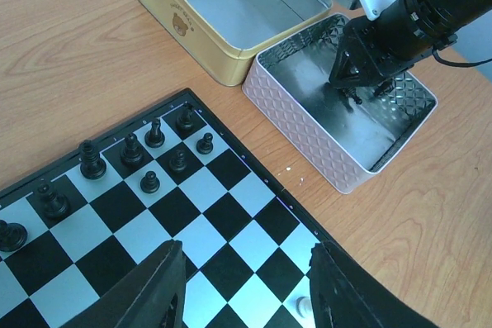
Input: Given the gripper's current pointing direction, how far ahead of the fingertips is the board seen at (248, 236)?
A. 0.14 metres
B. 0.07 metres
Output: A.
Input: Estimate the camera's range to the black pawn seen at (11, 235).
A. 0.22 metres
B. 0.12 metres
C. 0.38 metres
Output: A.
Input: How far across, left or right, is the black pawn seen at (11, 235) from the jaws?
A. right 0.16 metres
B. left 0.16 metres
Output: B.
